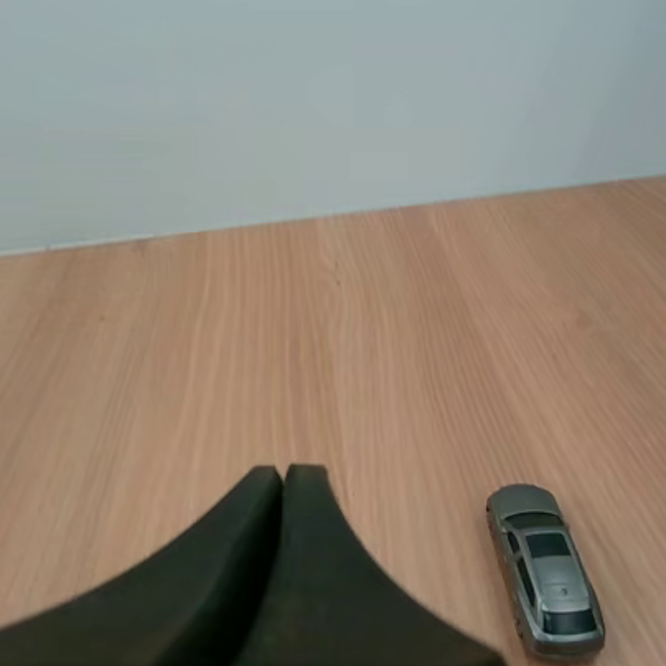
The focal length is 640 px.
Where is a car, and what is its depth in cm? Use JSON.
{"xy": [554, 595], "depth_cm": 20.9}
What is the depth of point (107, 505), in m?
0.28
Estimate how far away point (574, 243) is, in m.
0.43
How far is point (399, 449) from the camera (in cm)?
29.4
